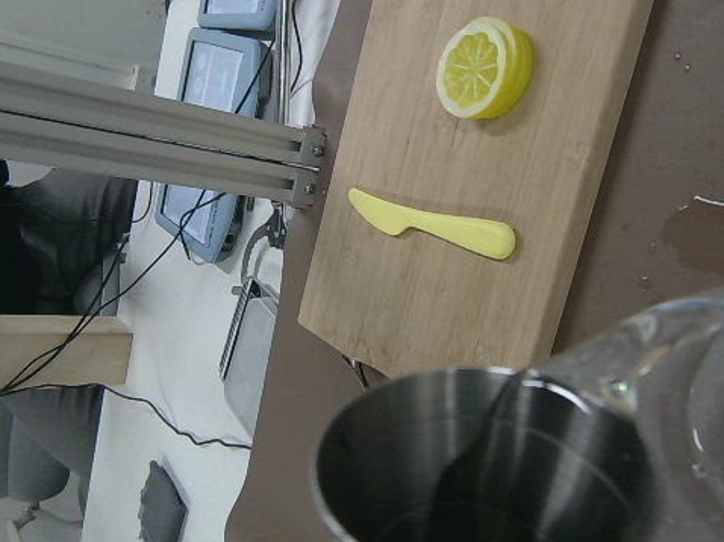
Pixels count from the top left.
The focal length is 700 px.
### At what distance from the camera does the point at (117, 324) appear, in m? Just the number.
1.226

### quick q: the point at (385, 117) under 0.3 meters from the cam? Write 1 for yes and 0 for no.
0

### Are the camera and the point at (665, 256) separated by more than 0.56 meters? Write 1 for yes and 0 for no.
0

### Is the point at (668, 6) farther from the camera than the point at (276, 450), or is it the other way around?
point at (276, 450)

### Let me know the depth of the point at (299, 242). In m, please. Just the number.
0.624

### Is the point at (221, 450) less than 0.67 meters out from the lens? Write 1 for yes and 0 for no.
0

